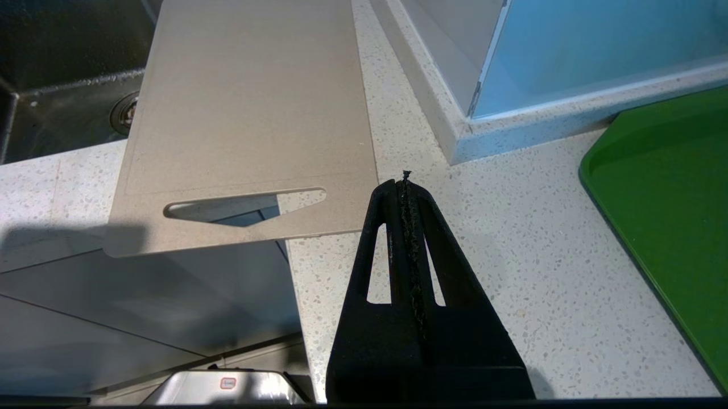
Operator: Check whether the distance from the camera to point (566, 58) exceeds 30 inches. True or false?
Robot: False.
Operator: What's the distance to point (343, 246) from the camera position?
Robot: About 13.2 inches from the camera.
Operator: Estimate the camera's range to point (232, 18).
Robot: The depth is 18.8 inches.
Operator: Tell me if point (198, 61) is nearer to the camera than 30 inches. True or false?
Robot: True.
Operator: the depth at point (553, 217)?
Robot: 13.7 inches.
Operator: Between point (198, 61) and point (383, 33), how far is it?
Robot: That's roughly 9.2 inches.
